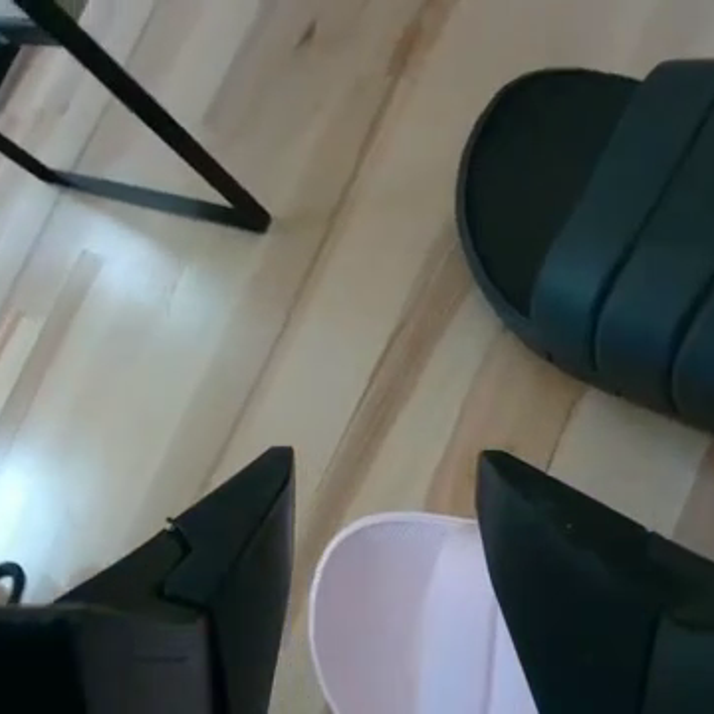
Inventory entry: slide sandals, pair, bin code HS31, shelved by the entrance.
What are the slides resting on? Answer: The slides are on a wood-look floor.
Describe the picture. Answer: A robot gripper is above a wood-look floor with a dark slide, a pale pink slide and part of a black metal frame in view.
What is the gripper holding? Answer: Nothing visible
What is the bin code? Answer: The bin code is HS31.
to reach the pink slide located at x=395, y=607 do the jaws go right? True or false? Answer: true
